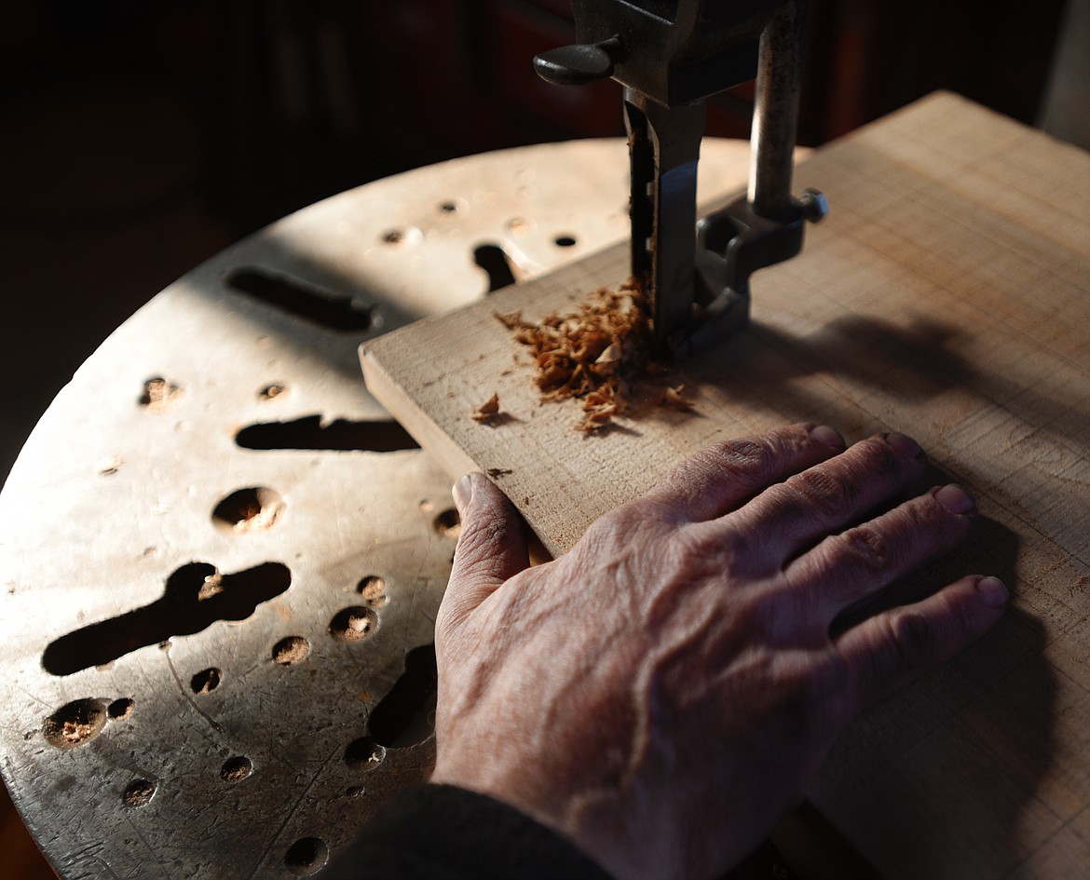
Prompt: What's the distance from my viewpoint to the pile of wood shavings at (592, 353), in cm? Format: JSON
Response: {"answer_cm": 66.7}

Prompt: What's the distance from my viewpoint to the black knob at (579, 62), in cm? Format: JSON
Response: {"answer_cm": 56.5}

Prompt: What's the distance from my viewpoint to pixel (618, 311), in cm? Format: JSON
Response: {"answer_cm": 69.1}

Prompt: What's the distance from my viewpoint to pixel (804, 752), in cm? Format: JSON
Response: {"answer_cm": 51.8}

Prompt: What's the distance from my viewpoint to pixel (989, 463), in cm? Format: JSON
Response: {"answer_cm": 61.5}

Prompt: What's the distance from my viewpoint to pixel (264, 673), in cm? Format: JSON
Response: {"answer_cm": 60.7}

